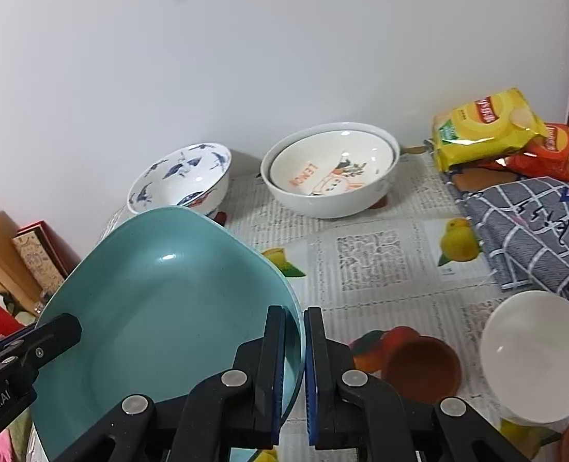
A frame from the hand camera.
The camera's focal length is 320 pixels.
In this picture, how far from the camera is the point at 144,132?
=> I'd say 52.5 cm.
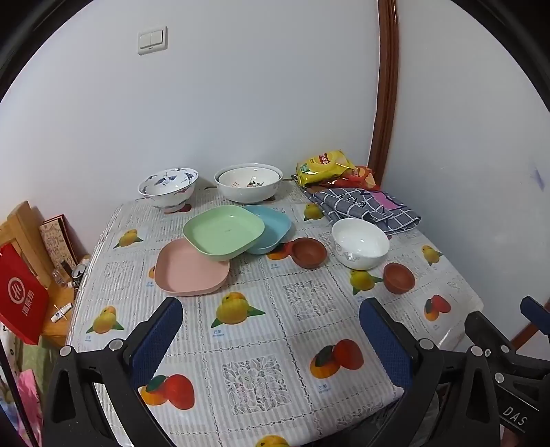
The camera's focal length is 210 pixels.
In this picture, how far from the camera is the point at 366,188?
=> I'd say 61.3 cm.
